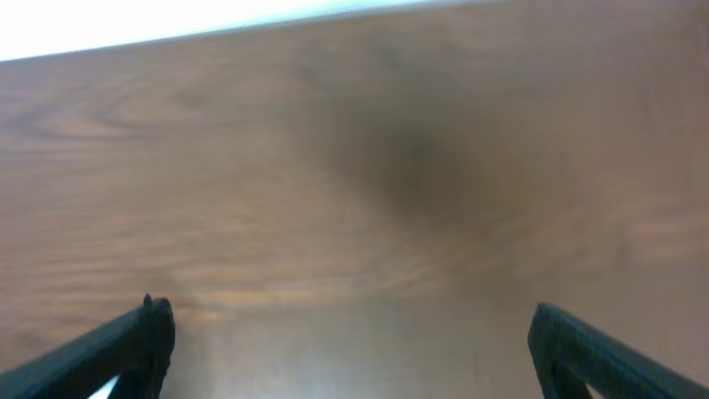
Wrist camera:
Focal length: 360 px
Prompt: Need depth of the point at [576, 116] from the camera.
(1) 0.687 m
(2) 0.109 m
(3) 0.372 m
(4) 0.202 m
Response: 3

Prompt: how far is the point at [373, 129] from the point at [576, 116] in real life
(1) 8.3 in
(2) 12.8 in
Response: 1

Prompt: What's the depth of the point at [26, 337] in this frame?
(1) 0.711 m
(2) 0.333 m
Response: 2

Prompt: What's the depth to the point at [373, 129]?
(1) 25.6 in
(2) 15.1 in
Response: 2

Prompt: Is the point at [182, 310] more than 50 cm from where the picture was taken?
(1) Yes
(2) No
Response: 2

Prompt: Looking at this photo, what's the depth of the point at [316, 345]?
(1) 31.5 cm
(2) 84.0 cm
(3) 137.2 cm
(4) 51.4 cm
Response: 1

